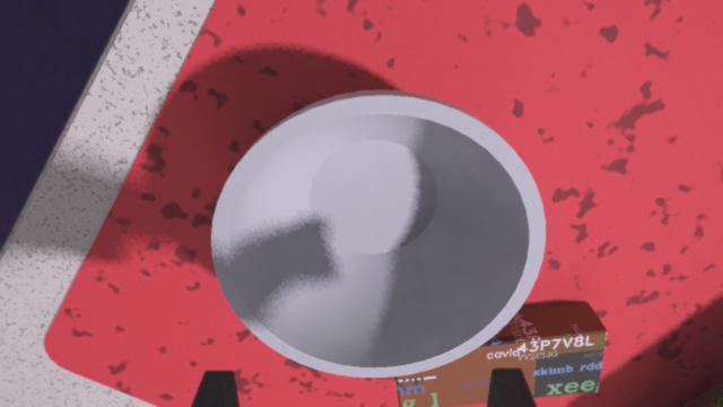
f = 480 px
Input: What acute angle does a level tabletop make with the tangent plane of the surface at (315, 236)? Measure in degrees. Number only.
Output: 42
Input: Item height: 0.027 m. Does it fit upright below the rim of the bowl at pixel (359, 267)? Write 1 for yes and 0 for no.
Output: 1
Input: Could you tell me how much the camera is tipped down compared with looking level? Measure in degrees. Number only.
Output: 62
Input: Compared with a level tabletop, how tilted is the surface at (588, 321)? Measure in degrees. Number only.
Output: 90
